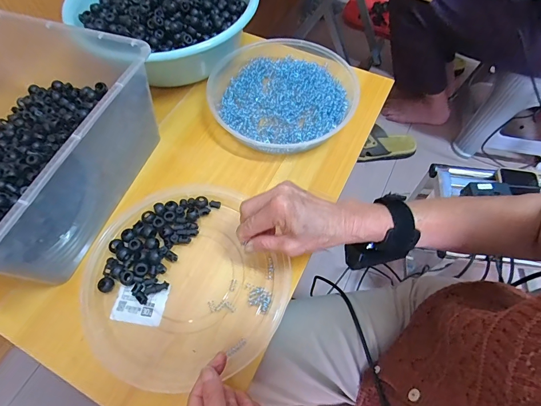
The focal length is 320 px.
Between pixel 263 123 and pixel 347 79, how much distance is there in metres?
0.151

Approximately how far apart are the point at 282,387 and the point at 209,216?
0.226 meters

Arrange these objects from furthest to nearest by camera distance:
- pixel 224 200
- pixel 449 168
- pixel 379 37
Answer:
pixel 379 37 > pixel 449 168 > pixel 224 200

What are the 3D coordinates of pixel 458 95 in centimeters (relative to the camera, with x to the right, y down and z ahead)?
(67.4, -38.6, 116.5)

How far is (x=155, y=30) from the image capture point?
0.489 meters

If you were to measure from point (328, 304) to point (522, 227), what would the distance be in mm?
233

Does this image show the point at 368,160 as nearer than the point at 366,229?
No

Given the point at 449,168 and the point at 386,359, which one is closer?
the point at 386,359

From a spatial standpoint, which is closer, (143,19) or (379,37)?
(143,19)

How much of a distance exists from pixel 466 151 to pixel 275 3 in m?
1.121

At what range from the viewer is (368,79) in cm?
56.1

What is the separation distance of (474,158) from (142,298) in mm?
1087

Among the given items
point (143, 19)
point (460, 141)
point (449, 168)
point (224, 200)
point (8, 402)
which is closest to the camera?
point (224, 200)

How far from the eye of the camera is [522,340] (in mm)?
204

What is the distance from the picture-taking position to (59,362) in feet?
1.159

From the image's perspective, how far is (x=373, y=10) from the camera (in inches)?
57.22

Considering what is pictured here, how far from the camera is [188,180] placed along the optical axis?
483 millimetres

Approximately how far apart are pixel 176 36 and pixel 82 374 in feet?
1.507

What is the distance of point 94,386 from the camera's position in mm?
340

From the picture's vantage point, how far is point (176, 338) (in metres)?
0.356

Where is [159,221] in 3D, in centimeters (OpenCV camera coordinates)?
(-14.1, 2.4, 41.4)

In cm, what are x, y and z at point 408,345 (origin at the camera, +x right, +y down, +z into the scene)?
(15.1, 15.6, 35.5)

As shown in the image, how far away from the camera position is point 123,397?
336mm
